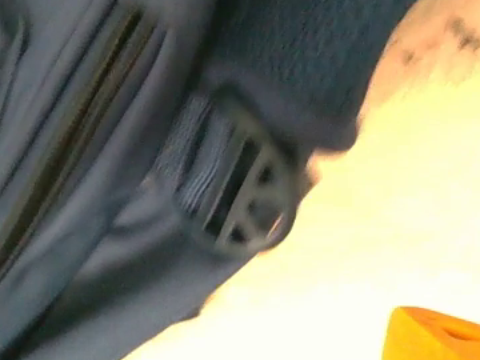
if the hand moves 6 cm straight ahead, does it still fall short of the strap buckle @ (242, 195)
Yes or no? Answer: No.
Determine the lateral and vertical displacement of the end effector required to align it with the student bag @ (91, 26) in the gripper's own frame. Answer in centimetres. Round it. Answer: The in-plane displacement from the gripper axis to the student bag @ (91, 26) amounts to 2 cm left and 4 cm up.
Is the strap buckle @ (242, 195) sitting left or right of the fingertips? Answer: Right, as far as I can tell.
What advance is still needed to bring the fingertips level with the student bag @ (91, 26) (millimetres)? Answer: 51 mm ahead.
